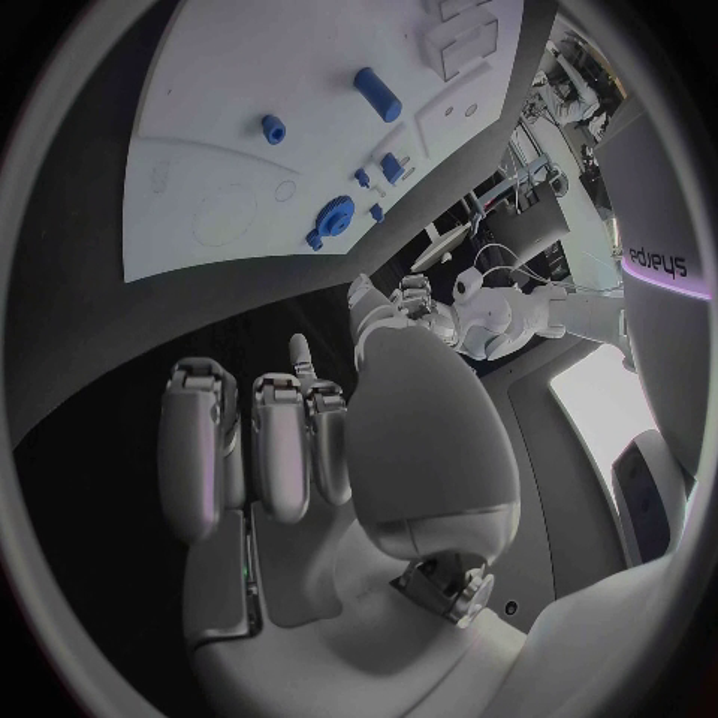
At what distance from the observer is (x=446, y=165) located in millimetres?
302

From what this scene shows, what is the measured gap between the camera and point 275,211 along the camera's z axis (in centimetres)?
18.2

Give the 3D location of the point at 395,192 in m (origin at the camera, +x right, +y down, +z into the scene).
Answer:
(0.072, -0.230, 0.298)

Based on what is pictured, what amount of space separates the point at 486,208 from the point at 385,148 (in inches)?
61.97

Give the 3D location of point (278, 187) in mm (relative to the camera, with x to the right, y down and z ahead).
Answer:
(-71, -130, 157)

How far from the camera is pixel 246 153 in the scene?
3.75 inches

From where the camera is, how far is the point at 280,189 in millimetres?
160

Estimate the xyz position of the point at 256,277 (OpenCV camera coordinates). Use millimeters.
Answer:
(-146, -98, 272)

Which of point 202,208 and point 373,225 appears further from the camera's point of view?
point 373,225

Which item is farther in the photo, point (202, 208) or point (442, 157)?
point (442, 157)

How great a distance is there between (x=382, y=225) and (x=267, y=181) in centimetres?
32.2

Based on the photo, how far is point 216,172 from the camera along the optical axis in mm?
101

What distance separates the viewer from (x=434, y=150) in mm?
226

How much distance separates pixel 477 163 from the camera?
13.98 inches

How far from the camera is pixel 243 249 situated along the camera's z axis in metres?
0.194

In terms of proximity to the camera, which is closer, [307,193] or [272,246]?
[307,193]

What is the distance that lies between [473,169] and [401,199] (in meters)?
0.255

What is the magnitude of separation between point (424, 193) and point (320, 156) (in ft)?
1.079

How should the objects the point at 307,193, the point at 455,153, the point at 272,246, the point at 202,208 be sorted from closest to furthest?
1. the point at 202,208
2. the point at 307,193
3. the point at 272,246
4. the point at 455,153

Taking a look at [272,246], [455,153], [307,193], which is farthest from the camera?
[455,153]

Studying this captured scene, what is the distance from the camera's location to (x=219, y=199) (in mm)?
122

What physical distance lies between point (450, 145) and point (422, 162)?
0.198 feet

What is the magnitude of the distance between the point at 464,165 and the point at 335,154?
36.9 cm
